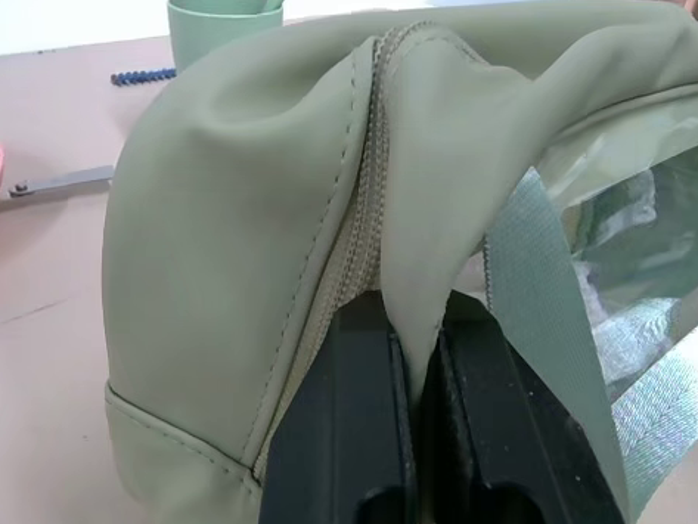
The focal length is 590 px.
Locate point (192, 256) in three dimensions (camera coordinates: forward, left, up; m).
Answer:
(0.110, 0.029, 0.001)

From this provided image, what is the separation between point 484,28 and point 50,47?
0.590m

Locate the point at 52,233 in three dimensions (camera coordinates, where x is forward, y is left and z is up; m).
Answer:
(0.318, 0.163, 0.015)

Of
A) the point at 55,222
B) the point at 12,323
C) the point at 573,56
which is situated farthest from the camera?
the point at 55,222

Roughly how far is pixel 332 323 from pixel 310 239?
22 mm

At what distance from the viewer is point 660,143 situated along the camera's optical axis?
0.126 meters

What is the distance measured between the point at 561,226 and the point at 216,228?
0.062 m

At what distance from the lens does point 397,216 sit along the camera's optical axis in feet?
0.283

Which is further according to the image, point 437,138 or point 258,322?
point 258,322

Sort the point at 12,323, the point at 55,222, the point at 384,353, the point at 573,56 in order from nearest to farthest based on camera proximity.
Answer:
1. the point at 384,353
2. the point at 573,56
3. the point at 12,323
4. the point at 55,222

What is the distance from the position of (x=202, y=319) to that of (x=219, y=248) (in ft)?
0.049

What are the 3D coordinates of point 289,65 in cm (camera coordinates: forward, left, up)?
(10.9, 1.1, 3.7)

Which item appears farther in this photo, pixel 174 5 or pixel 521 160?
pixel 174 5

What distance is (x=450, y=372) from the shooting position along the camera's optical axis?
0.229 ft

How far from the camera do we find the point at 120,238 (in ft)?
0.376

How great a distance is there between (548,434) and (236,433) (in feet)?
0.233

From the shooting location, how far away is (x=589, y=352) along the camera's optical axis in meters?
0.110

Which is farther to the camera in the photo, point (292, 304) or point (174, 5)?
point (174, 5)

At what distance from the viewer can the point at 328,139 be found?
0.095 metres

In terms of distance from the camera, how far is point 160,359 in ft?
0.389

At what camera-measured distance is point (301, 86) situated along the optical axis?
0.109 m

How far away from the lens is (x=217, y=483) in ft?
0.397
